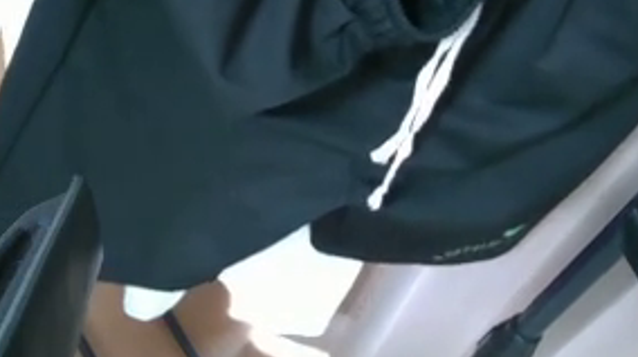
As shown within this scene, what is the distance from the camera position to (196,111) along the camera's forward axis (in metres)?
0.531

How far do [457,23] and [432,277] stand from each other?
0.557 m

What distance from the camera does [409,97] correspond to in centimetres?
52.0

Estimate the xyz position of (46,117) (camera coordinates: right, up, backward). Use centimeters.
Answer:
(-20.8, 4.5, -55.4)

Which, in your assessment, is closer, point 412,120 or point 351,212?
point 412,120

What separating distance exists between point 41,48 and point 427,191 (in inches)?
12.34

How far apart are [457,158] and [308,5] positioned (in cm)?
18.5

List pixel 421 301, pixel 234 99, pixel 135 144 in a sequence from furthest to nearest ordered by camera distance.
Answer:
pixel 421 301
pixel 135 144
pixel 234 99

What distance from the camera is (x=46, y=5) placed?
0.482m

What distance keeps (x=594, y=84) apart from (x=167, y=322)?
40.03 inches

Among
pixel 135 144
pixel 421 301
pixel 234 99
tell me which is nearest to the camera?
pixel 234 99

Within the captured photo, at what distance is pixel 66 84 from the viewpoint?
0.532 m

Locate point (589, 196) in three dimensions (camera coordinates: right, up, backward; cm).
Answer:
(29.0, -2.0, -78.2)

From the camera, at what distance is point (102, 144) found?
56.5cm

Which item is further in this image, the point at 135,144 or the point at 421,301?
the point at 421,301

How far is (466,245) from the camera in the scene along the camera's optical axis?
66.0 centimetres

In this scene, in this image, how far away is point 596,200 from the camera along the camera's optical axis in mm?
795

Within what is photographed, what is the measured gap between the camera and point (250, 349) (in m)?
1.368

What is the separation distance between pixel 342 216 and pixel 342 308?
2.001 feet

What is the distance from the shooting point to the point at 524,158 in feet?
1.892

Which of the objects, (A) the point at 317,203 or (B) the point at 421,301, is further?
(B) the point at 421,301

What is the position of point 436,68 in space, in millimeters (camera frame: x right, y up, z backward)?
(79, 73, -497)

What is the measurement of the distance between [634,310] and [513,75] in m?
0.338
